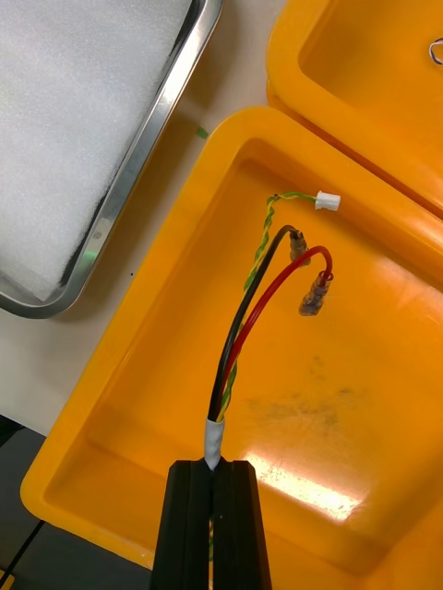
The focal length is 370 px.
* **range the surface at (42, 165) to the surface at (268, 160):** 15.0 centimeters
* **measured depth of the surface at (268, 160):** 21.8 centimeters
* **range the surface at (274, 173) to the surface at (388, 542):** 34.8 centimeters
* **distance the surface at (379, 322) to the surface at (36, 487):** 27.2 centimeters
